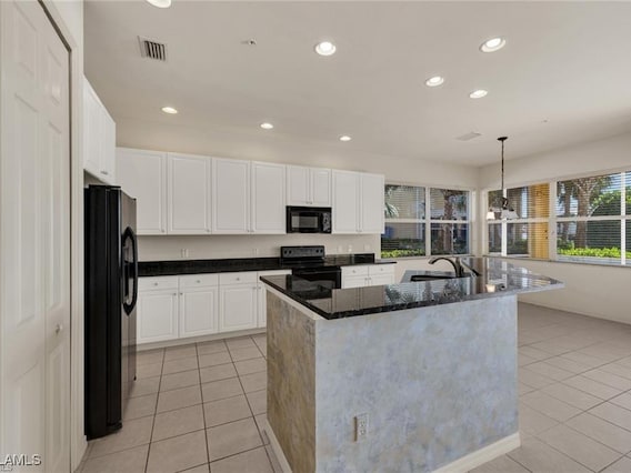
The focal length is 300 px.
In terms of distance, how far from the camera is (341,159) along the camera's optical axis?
209 inches

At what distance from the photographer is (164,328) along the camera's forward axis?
11.7ft

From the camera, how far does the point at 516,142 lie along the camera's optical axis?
4898 millimetres

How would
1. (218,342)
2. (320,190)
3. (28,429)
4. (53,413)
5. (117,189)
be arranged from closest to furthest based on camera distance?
(28,429) < (53,413) < (117,189) < (218,342) < (320,190)

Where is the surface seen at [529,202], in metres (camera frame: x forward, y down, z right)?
(5.88, -0.67, 4.23)

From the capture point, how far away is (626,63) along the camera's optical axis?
258 centimetres

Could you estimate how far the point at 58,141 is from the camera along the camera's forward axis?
157cm

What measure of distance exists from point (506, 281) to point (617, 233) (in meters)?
4.44

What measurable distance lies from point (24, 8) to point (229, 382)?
9.29 ft

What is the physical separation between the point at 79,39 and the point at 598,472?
160 inches

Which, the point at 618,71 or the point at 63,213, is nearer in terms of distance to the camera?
the point at 63,213

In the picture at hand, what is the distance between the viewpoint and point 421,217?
6251mm

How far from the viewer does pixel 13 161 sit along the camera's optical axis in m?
1.17

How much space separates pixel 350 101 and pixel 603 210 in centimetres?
464

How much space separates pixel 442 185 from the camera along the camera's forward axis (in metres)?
6.39

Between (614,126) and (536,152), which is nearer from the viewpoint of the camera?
(614,126)

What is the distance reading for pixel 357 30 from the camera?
7.19ft

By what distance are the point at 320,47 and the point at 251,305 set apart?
120 inches

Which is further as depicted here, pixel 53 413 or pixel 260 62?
pixel 260 62

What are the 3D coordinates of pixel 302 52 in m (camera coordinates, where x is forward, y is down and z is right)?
(2.46, -1.51, -0.10)

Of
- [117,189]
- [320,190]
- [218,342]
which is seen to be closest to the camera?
[117,189]

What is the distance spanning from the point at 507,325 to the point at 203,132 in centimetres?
428

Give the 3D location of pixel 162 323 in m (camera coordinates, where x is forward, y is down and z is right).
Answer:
(3.56, 1.03, -1.80)
